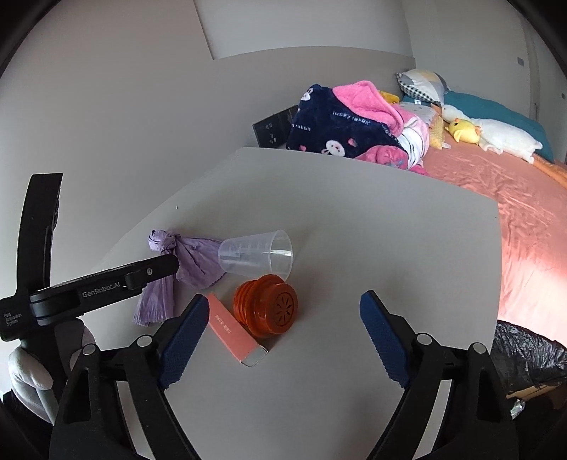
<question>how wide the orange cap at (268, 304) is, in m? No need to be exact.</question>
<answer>0.05m</answer>
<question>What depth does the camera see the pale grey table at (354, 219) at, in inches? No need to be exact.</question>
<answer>9in</answer>
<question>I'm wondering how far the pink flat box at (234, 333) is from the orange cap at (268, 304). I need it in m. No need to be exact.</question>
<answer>0.04m</answer>
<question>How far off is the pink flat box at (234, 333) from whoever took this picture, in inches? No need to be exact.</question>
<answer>5in</answer>
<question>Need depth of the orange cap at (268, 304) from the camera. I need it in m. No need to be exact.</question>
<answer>0.13m</answer>
